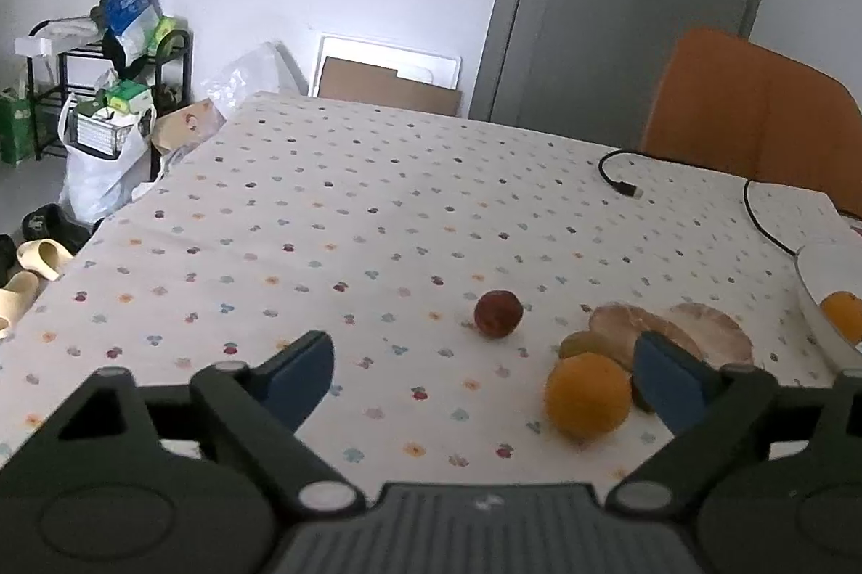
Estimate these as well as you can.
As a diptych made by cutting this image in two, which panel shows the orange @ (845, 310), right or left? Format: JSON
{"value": "right"}
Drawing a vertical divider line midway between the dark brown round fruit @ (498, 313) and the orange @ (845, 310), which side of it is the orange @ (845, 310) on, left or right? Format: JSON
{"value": "right"}
